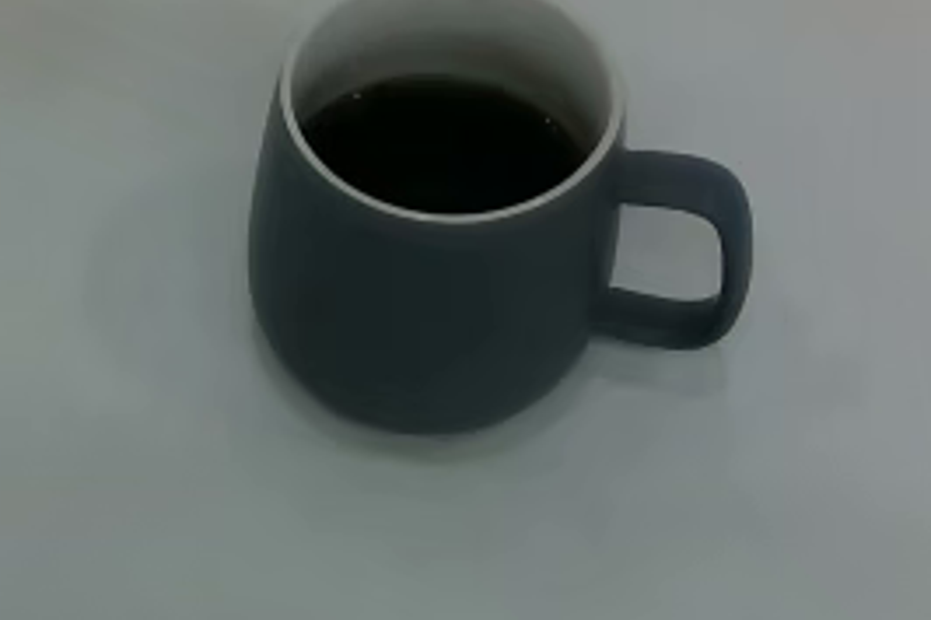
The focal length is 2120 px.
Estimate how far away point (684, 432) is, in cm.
57.5
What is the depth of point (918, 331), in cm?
59.2
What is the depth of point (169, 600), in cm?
54.6
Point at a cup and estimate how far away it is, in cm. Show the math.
Pixel: (439, 292)
Opposite edges: (249, 273), (623, 134)
Size in pixels = sqrt((623 - 249)^2 + (273 - 134)^2) = 399 px
Real size ≈ 10.2 cm
Distance = focal length * real size / size in pixels = 2120 * 10.2 / 399 = 54.2 cm
